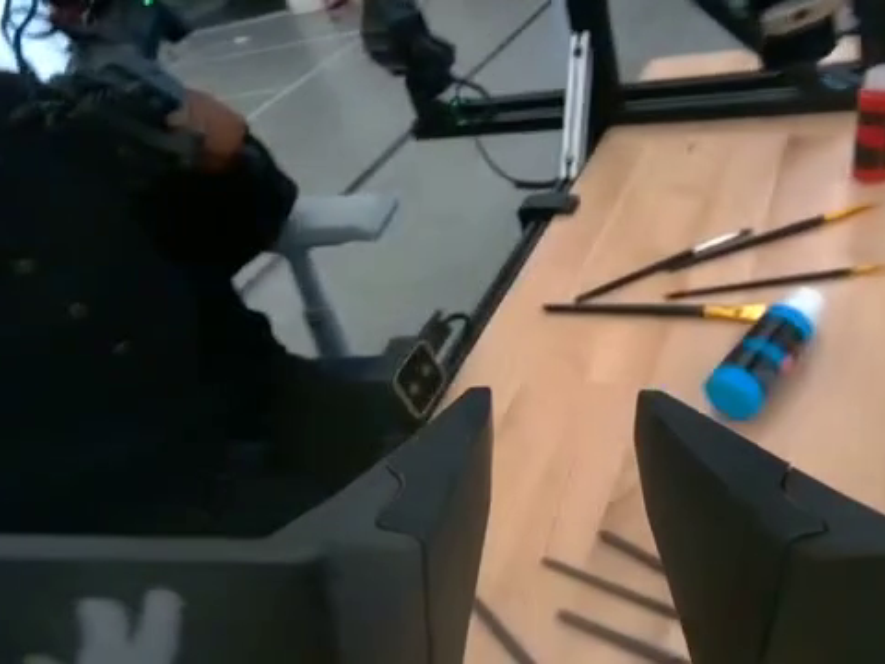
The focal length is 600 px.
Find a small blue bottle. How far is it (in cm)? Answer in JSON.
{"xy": [766, 353], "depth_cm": 35.8}
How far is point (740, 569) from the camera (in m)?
0.07
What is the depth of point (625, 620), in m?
0.30
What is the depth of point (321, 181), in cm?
283.5
